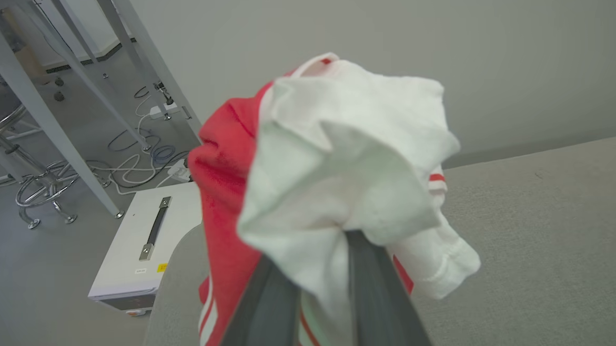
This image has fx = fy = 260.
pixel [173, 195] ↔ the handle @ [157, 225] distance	0.11 m
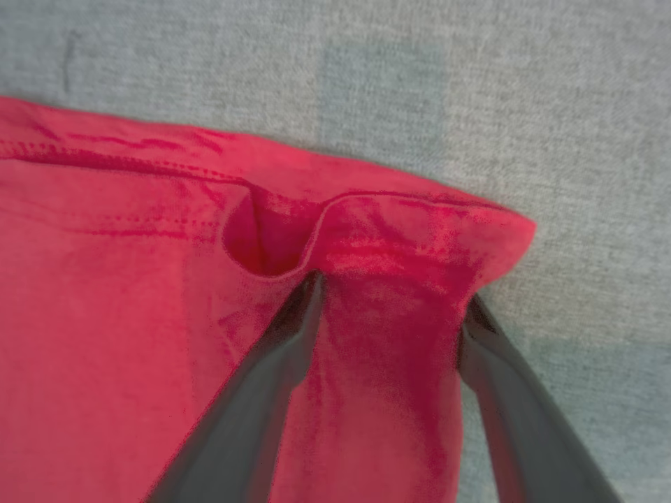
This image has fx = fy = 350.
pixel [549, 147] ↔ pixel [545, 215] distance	0.02 m
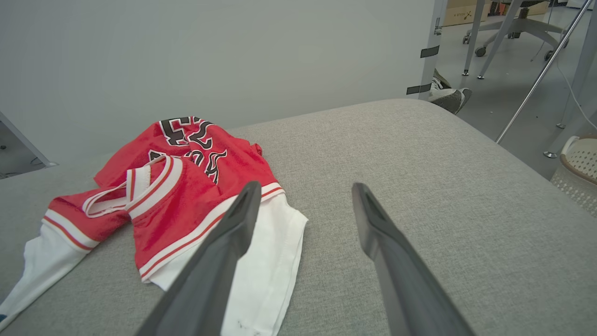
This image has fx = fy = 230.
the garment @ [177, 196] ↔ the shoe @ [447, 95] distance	0.81 m
